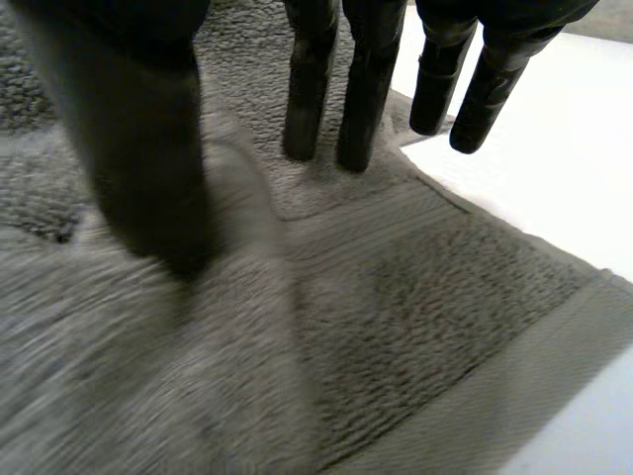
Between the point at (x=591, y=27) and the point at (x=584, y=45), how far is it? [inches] 3.0 inches
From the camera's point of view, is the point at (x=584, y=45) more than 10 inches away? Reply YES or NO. YES
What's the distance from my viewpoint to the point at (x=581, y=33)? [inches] 21.8 inches
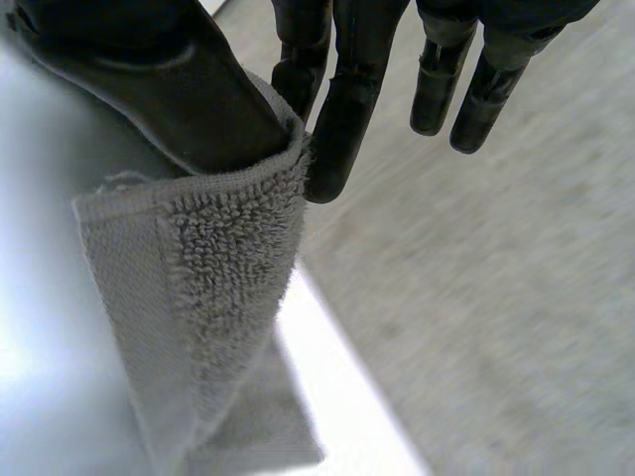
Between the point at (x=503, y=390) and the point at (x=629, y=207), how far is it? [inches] 11.4 inches
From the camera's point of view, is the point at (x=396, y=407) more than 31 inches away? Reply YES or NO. NO
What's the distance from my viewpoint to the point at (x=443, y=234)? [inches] 23.5 inches
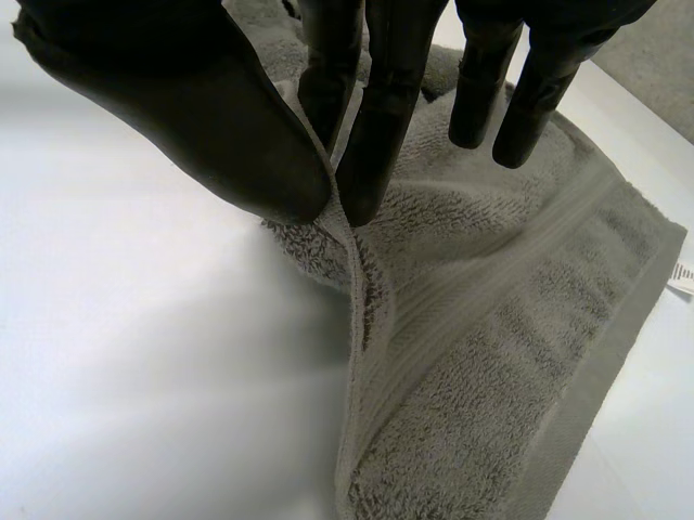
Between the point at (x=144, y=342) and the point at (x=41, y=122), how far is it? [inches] 6.9 inches
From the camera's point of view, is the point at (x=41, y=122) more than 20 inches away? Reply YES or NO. NO
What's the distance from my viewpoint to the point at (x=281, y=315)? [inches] 9.4 inches
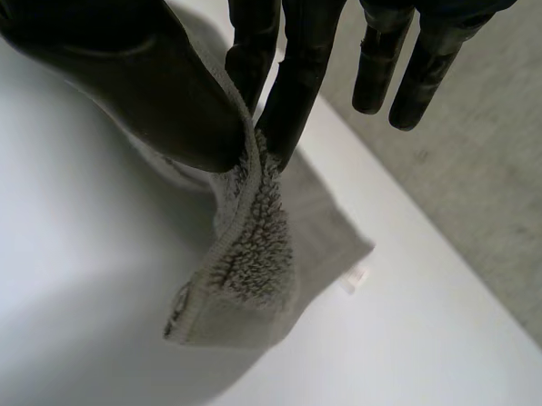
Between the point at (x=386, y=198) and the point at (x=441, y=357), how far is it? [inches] 10.8 inches
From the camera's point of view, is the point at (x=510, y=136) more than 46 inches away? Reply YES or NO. NO
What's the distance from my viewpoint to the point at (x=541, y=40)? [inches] 21.8 inches
